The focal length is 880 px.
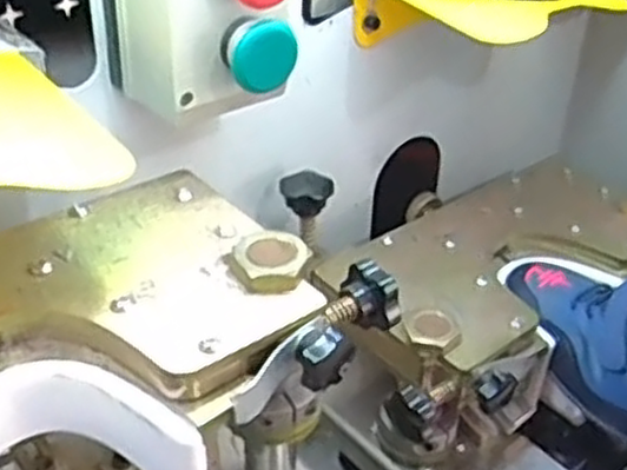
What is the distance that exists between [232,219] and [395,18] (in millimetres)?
228

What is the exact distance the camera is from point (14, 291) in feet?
1.342

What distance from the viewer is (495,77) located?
0.743m

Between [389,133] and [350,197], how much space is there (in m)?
0.059

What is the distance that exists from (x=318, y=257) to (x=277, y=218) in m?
0.041

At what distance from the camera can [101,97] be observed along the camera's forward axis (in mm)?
503

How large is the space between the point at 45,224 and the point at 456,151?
403 mm

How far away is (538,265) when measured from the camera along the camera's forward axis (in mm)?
655

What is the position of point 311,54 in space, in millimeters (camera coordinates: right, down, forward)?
(-1, -122, 595)

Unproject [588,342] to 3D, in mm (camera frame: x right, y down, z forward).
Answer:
(184, 72, 571)

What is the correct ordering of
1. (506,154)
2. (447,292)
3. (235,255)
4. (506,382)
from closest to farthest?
(235,255) < (506,382) < (447,292) < (506,154)

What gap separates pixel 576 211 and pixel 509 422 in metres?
0.195

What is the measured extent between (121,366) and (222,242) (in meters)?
0.083

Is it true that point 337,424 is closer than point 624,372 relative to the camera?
No

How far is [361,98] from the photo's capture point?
642 millimetres

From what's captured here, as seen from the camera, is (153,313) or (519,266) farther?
(519,266)

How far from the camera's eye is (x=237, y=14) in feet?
1.463

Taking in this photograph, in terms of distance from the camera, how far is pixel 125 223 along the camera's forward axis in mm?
454

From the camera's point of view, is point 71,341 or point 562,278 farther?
point 562,278

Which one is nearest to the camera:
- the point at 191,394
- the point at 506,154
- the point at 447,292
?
the point at 191,394

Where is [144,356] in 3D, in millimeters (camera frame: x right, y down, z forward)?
(-71, 52, 381)

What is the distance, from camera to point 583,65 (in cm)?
79.5

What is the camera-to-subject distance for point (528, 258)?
2.203 feet
